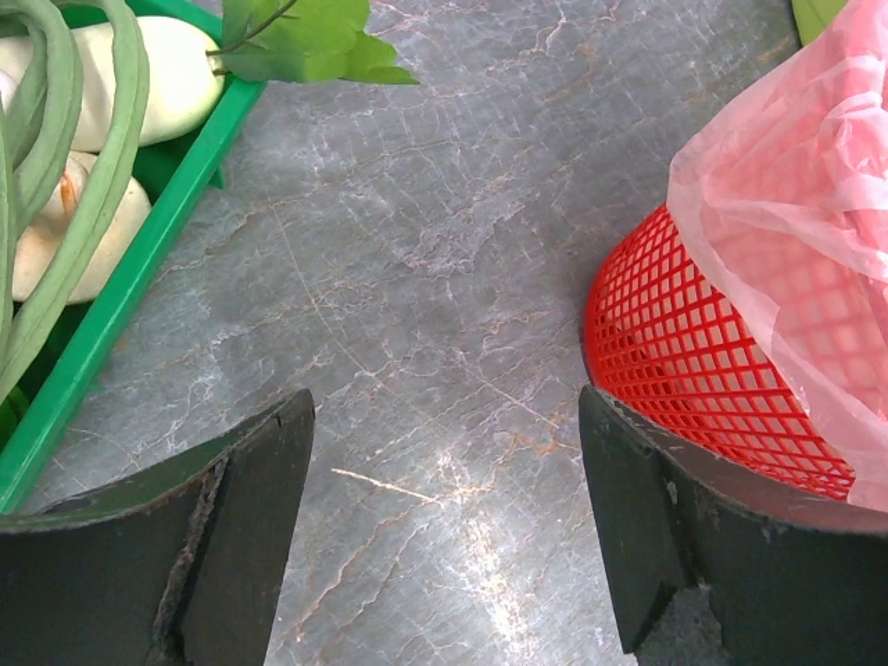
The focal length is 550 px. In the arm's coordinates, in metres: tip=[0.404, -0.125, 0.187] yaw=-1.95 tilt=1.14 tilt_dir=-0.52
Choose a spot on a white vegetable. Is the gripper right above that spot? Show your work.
White vegetable: pixel (186, 89)
Spot straight below the gripper: (363, 443)
Gap right in the picture ≈ -0.098 m
Gap up in the picture ≈ 0.156 m
Picture right, in the arm's axes = (cos(yaw), sin(yaw)) = (cos(-1.95), sin(-1.95)) = (-0.370, -0.929)
Picture up, in the arm's axes = (-sin(yaw), cos(yaw)) = (0.929, -0.370)
Move = gap right × picture right + gap up × picture up = -0.098 × (-0.370, -0.929) + 0.156 × (0.929, -0.370) = (0.181, 0.033) m
New position = tip + move = (0.404, -0.125) + (0.181, 0.033) = (0.585, -0.092) m
Distance to move = √(0.181² + 0.033²) = 0.184 m
Lined up (within 0.02 m)? 0.184 ≥ 0.02, so no
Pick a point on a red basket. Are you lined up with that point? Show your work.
Red basket: pixel (670, 347)
Spot straight below the gripper: (363, 443)
Gap right in the picture ≈ 0.137 m
Gap up in the picture ≈ 0.042 m
Picture right, in the arm's axes = (cos(yaw), sin(yaw)) = (cos(-1.95), sin(-1.95)) = (-0.370, -0.929)
Picture up, in the arm's axes = (-sin(yaw), cos(yaw)) = (0.929, -0.370)
Move = gap right × picture right + gap up × picture up = 0.137 × (-0.370, -0.929) + 0.042 × (0.929, -0.370) = (-0.012, -0.143) m
New position = tip + move = (0.404, -0.125) + (-0.012, -0.143) = (0.392, -0.268) m
Distance to move = √((-0.012)² + (-0.143)²) = 0.144 m
Lined up (within 0.02 m)? 0.144 ≥ 0.02, so no
